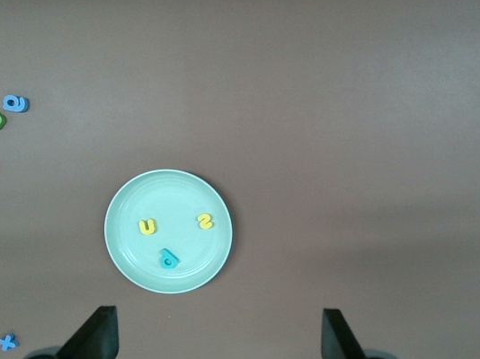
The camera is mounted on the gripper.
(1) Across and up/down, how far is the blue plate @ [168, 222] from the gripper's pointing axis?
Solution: left: 109mm, down: 38mm
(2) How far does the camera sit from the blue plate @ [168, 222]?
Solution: 557mm
